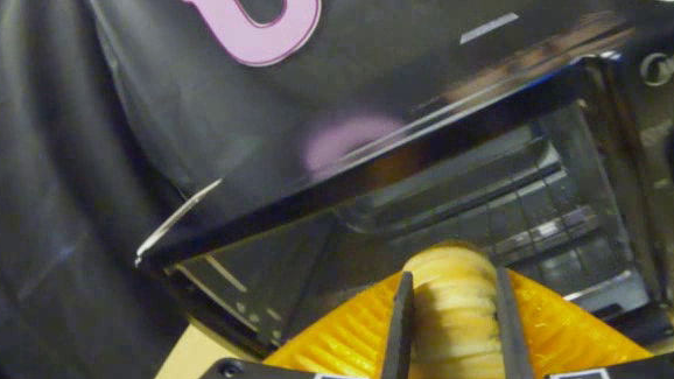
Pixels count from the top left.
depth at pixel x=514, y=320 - 98 mm
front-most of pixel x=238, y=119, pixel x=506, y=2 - pixel x=506, y=2
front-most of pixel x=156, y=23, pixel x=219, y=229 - pixel x=219, y=229
